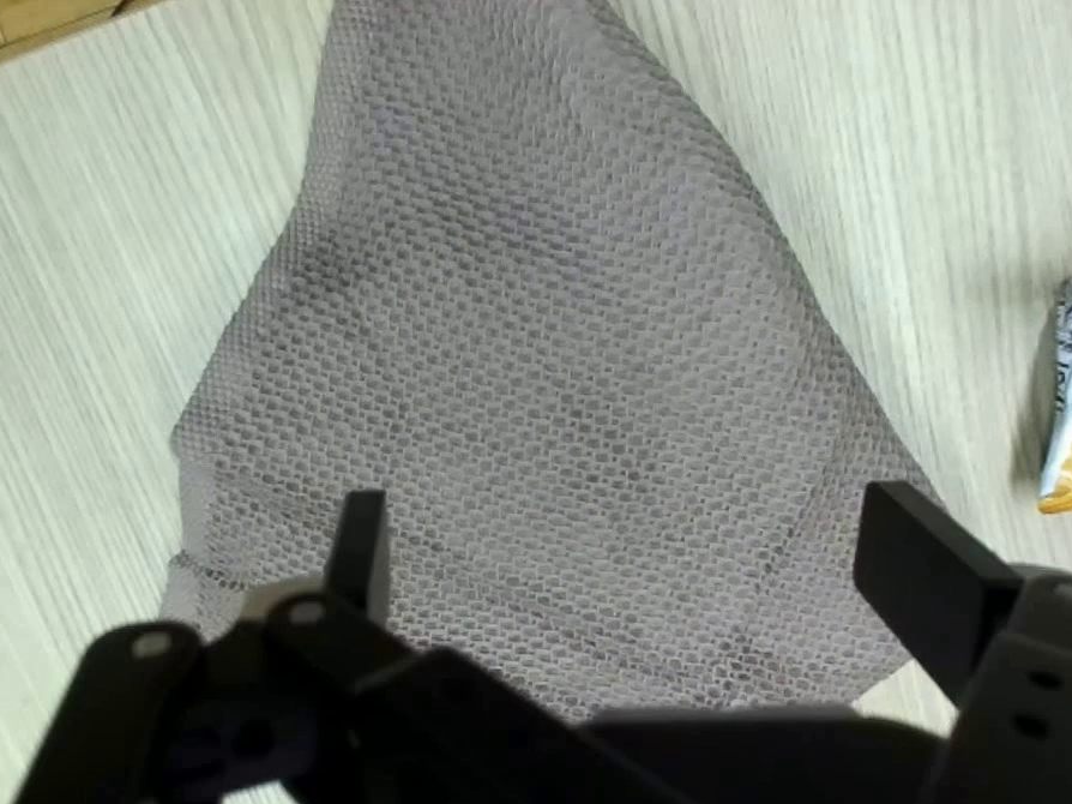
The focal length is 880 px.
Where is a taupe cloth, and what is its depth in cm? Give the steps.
Location: (533, 349)
Endpoints: (229, 325), (864, 385)
Size in pixels = √((864 - 229)² + (385 - 325)²) = 638 px
Physical size ≈ 23.6 cm
Distance from the camera = focal length × physical size / size in pixels = 880 × 23.6 / 638 = 32.6 cm
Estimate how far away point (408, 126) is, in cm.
31.1
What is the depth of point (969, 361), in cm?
31.5
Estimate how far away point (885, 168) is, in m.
0.300
